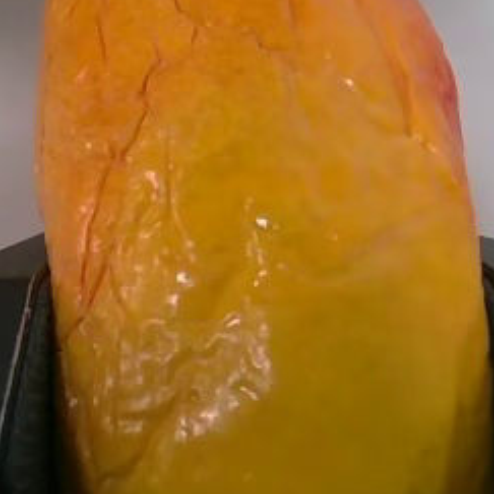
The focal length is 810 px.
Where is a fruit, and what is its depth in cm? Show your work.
Pixel: (253, 186)
Edge pixels: (57, 318), (478, 284)
Span in the image = √((478 - 57)² + (318 - 284)²) = 422 px
Physical span ≈ 3.6 cm
Depth = focal length · physical span / span in the image = 810 · 3.6 / 422 = 6.9 cm
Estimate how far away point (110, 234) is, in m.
0.066
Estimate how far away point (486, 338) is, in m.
0.070
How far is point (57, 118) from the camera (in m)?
0.073
